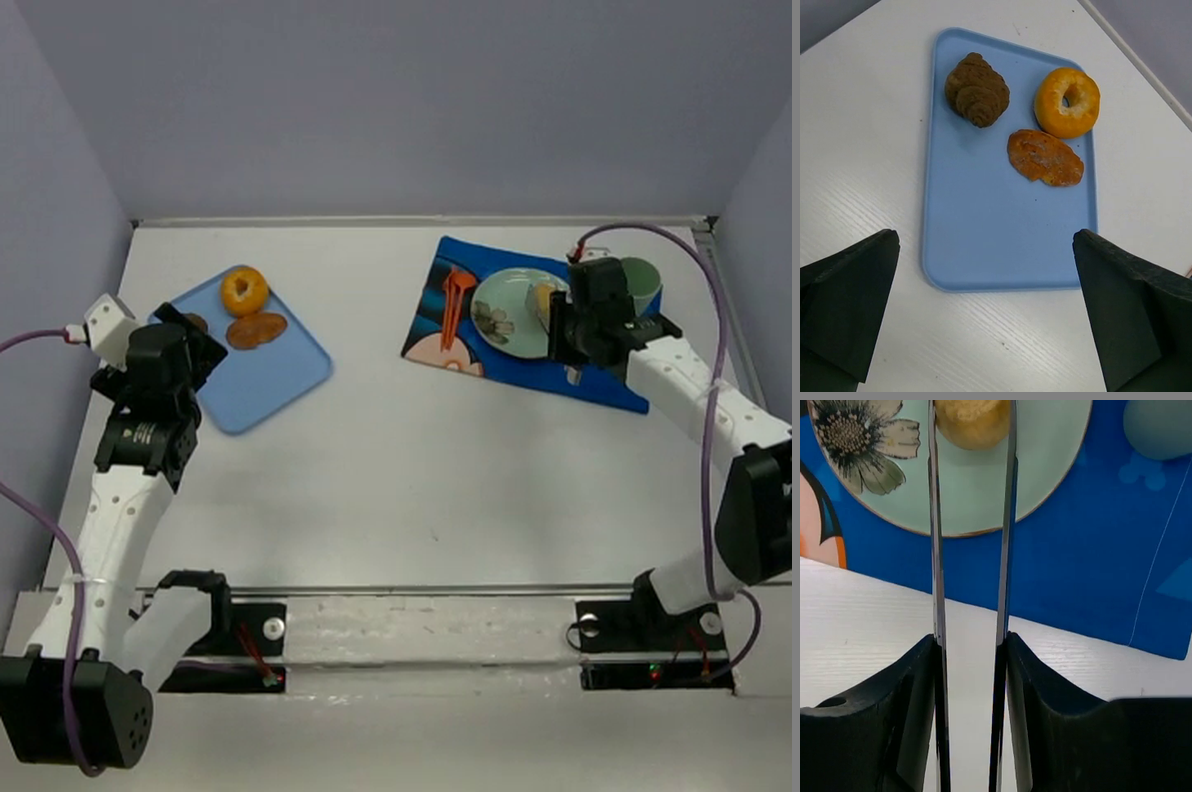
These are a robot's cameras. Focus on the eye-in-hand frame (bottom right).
What's nearer the camera in this picture, the pale green flowered plate at (1048, 474) or the bread at (969, 420)?
=> It's the bread.
Please report the distance between the lens and the point at (873, 465).
=> It's roughly 23.1 cm from the lens.
So how far away from us is the point at (890, 659) in this picture?
=> Maybe 26.4 cm.
